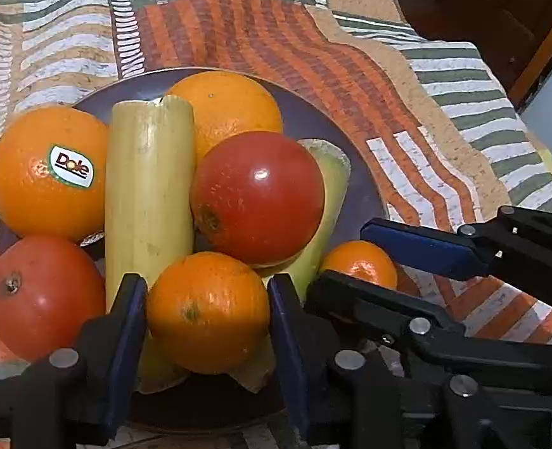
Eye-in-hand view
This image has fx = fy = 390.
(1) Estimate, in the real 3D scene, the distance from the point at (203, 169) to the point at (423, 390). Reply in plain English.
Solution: Somewhere around 0.094 meters.
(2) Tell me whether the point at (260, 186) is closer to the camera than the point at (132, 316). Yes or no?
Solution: No.
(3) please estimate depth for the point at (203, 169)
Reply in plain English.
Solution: Depth: 0.126 meters.
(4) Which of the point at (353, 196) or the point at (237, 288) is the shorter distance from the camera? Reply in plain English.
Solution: The point at (237, 288) is closer to the camera.
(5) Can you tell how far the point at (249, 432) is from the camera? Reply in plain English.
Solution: Estimated at 0.152 meters.
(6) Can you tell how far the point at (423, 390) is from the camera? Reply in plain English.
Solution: 0.077 meters, roughly.
